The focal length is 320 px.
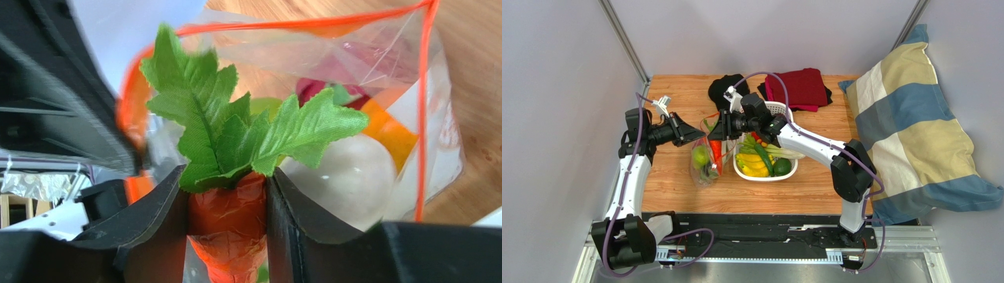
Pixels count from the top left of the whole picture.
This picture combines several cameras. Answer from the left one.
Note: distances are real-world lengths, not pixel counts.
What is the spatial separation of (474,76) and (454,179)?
0.268 feet

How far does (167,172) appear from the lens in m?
0.136

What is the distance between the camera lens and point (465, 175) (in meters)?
0.259

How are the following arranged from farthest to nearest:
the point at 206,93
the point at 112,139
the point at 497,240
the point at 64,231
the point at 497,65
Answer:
the point at 64,231
the point at 497,65
the point at 112,139
the point at 206,93
the point at 497,240

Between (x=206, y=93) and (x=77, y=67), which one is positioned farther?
(x=77, y=67)

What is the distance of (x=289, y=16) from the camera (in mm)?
387

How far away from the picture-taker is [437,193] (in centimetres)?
26.7

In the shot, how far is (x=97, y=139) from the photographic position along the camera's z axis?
0.129 meters

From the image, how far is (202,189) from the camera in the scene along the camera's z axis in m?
0.120

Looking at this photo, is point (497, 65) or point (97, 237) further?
point (497, 65)

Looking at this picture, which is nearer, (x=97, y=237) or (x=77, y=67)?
(x=97, y=237)

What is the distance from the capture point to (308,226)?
81 millimetres

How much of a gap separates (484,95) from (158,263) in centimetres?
27.6

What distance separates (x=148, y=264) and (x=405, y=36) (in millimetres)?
301

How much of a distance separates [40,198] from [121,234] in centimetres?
95.9

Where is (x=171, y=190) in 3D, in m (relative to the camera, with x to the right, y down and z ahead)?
(-0.028, 0.017, 0.109)

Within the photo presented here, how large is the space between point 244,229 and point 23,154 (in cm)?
11.2

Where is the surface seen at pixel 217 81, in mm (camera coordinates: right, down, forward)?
(-12, -20, 106)

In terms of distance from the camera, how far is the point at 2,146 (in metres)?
0.144

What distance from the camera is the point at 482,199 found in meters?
0.251

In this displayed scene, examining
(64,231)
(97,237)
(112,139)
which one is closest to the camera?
(97,237)

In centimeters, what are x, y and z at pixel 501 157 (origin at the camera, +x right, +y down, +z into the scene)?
(18.2, 1.1, 24.6)

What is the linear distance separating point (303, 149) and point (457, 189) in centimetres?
21.8
